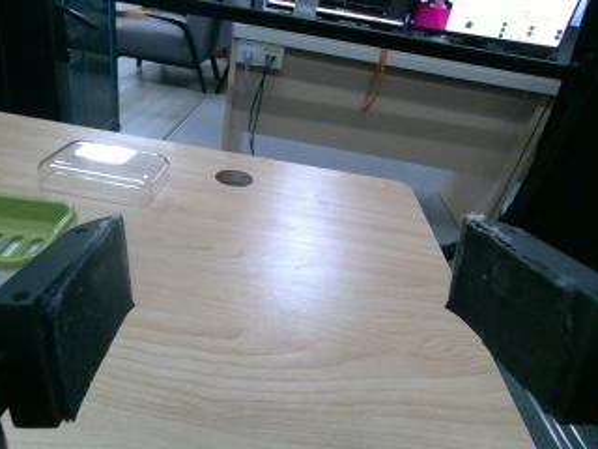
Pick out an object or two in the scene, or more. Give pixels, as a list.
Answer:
- clear lid (103, 171)

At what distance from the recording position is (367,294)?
37.1 cm

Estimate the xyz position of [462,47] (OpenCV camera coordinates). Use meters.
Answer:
(0.455, -0.495, 1.167)

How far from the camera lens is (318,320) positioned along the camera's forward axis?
33.0 centimetres

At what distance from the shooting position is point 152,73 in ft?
12.04

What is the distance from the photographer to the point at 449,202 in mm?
2161

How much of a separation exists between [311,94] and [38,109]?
1.00 m

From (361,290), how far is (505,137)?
1449mm

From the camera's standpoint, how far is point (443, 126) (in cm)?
156.8

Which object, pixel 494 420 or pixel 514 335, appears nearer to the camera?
pixel 514 335

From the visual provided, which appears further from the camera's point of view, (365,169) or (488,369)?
(365,169)

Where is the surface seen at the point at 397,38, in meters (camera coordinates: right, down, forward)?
(0.274, -0.524, 1.163)

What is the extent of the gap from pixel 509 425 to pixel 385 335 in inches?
3.84

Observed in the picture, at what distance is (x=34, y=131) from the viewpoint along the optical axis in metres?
0.54

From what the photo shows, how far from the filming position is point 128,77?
3454 mm

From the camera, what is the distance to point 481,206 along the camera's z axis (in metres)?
1.80

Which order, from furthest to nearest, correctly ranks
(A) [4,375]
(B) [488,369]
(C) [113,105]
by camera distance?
(C) [113,105], (B) [488,369], (A) [4,375]

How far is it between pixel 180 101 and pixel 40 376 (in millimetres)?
3251
